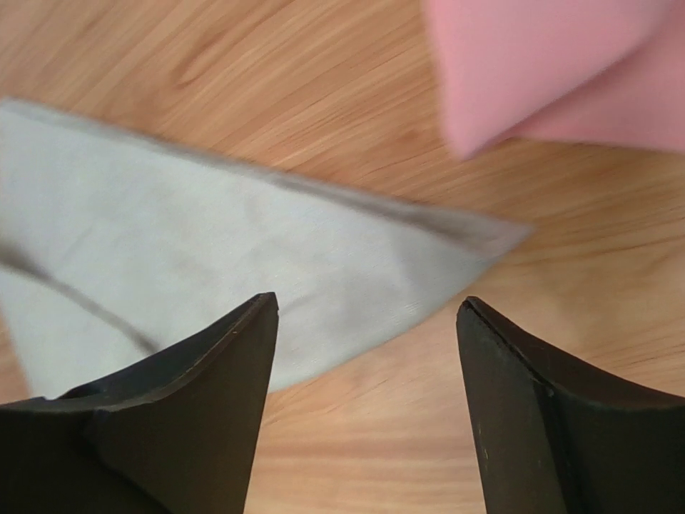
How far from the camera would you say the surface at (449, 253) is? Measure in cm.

19.4 cm

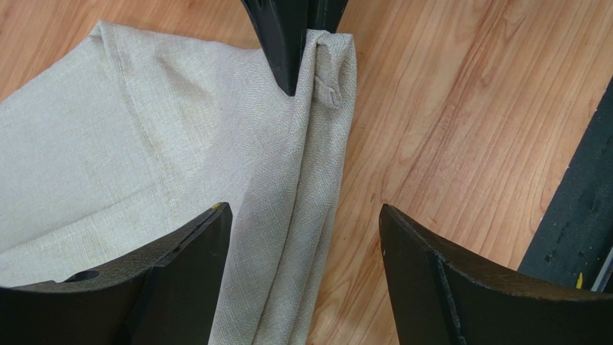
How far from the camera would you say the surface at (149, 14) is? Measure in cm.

26.3 cm

